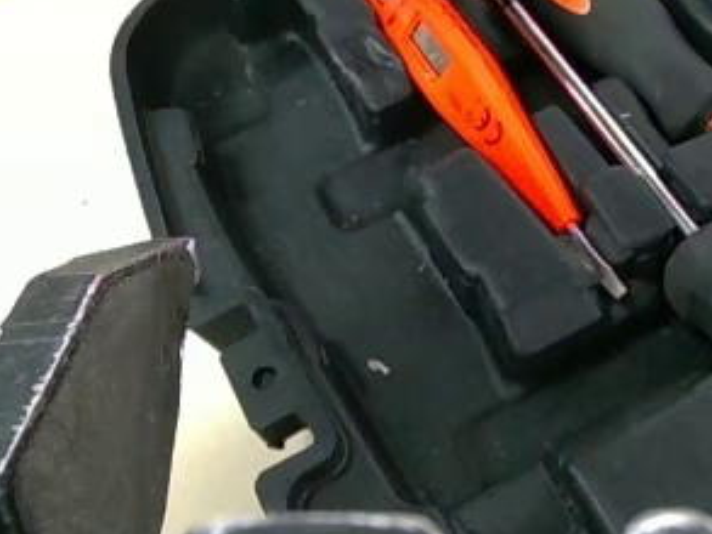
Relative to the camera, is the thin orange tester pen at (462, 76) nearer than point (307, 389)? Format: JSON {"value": false}
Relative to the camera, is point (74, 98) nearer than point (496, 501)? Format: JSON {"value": false}
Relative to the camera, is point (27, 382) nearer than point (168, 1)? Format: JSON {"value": true}
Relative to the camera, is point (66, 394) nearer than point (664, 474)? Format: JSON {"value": true}
